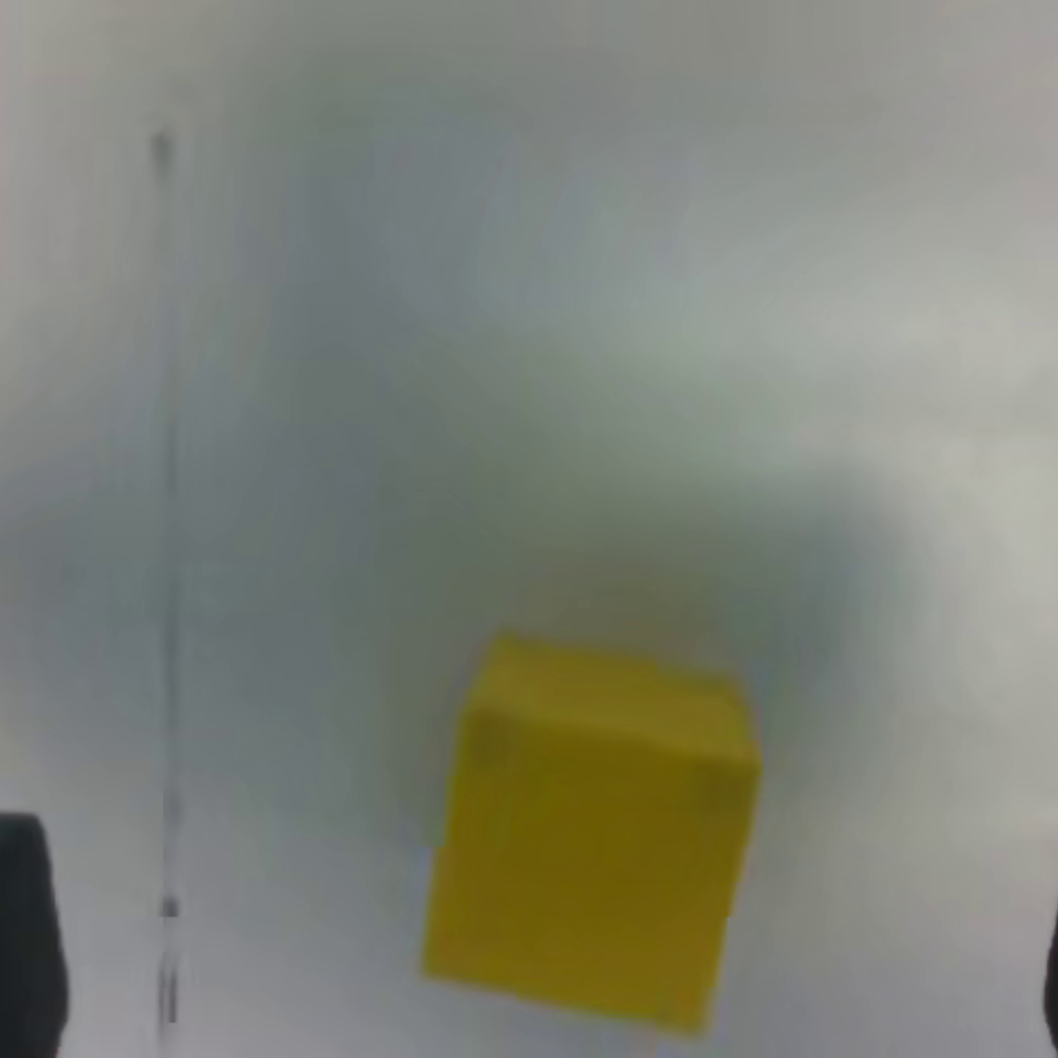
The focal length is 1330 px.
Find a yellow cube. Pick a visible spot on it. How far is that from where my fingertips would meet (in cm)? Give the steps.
Where the fingertips would meet: pixel (564, 863), depth ≈ 12.4 cm
Yellow cube: pixel (600, 799), depth ≈ 18.1 cm
Forward = object depth - fingertip depth = 18.1 - 12.4 = 5.7 cm
Right of the fingertips ≈ 0.7 cm
Down from the fingertips ≈ 0.5 cm
Straight-line distance = √(forward² + right² + down²) = √(5.7² + 0.7² + 0.5²) = 5.8 cm
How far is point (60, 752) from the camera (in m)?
0.224
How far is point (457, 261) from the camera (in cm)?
20.0
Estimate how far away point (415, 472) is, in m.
0.208
